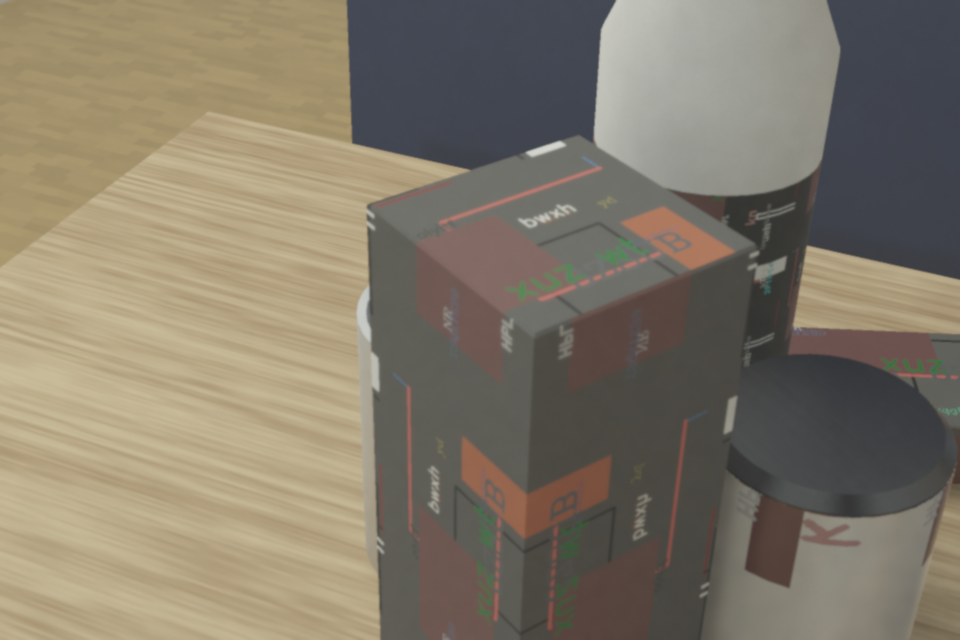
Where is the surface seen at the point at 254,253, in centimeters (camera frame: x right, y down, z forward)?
(-11.0, -3.2, 69.7)

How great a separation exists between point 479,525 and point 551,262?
2.94 inches

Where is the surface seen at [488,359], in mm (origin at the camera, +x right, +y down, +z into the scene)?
(2, 9, 338)

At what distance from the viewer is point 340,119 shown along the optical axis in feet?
8.51

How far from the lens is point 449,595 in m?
0.40

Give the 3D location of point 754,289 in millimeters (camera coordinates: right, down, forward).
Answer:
(90, -10, 471)

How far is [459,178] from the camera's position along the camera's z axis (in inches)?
14.81

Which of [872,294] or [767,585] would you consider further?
[872,294]

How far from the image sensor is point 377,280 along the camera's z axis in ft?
1.23

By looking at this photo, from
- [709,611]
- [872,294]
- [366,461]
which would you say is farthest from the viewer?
[872,294]

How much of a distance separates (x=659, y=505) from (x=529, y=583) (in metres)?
0.04

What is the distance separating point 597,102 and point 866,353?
0.19 metres

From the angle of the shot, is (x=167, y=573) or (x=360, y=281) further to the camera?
(x=360, y=281)

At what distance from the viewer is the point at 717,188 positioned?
44.7 centimetres

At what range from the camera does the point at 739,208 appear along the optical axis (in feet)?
1.48

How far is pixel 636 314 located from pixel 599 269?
14 millimetres

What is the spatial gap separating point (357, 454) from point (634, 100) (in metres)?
0.20

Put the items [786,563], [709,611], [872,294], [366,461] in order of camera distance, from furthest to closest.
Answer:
[872,294] > [366,461] > [709,611] > [786,563]

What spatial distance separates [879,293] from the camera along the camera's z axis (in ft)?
2.22

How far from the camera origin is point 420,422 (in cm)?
38.0

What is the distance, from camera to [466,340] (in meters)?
0.34

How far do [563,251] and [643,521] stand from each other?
0.267 ft

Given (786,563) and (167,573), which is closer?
(786,563)
